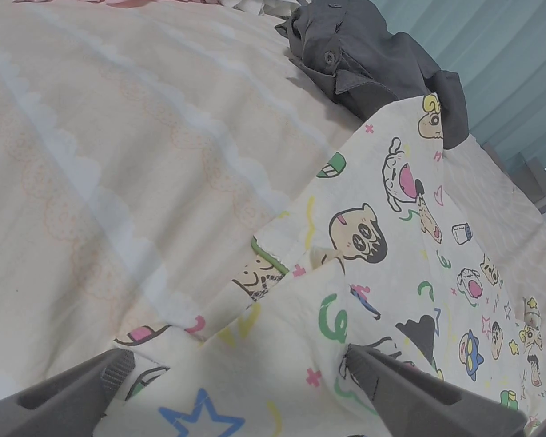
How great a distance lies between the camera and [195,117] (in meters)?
0.132

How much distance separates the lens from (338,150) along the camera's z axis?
170 millimetres

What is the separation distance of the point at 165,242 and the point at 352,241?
0.099 m

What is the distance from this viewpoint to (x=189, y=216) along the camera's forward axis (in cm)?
9.9

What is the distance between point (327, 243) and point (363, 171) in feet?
0.243

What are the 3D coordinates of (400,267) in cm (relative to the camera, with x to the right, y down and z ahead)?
(7.8, 2.8, 13.1)

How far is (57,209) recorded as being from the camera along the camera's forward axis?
7.2cm

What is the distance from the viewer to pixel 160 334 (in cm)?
7.0

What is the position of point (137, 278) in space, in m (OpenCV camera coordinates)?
(-0.051, 0.022, 0.076)

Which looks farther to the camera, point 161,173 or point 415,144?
point 415,144

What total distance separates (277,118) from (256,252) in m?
0.109

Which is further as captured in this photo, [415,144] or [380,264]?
[415,144]

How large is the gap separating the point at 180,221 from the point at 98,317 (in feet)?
0.170

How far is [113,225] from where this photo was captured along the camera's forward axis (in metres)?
0.081

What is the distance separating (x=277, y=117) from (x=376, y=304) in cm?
14.0

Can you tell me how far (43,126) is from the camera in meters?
0.085

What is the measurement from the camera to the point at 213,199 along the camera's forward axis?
0.109 meters

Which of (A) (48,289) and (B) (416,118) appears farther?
(B) (416,118)

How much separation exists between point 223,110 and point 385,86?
13.6cm

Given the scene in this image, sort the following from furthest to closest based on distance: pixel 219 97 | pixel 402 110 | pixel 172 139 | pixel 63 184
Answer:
pixel 402 110, pixel 219 97, pixel 172 139, pixel 63 184

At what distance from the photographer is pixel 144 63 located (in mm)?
143

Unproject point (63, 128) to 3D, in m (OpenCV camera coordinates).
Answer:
(-0.111, -0.053, 0.090)

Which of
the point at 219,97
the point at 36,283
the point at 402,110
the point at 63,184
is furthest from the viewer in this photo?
the point at 402,110
